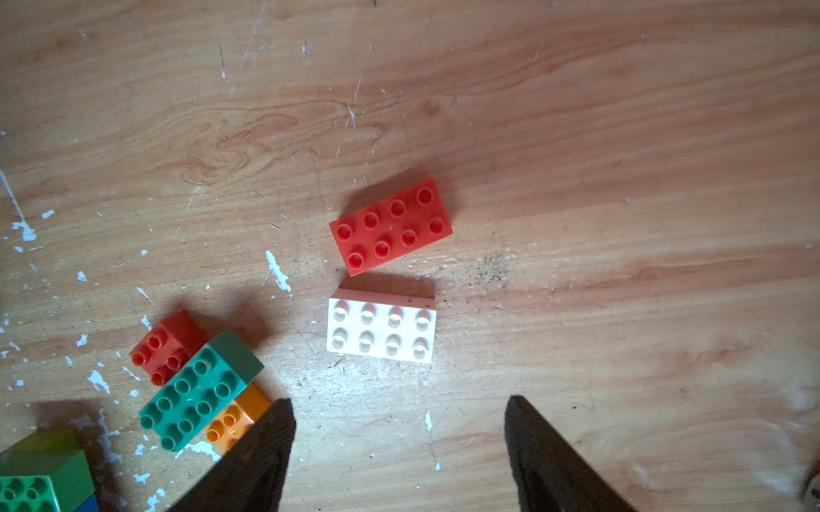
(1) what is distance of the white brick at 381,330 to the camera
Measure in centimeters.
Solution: roughly 17.1 cm
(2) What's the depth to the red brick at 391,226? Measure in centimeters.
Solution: roughly 16.3 cm
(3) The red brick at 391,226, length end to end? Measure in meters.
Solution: roughly 0.064 m
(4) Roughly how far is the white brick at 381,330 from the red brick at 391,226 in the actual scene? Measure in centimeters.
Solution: roughly 5.8 cm
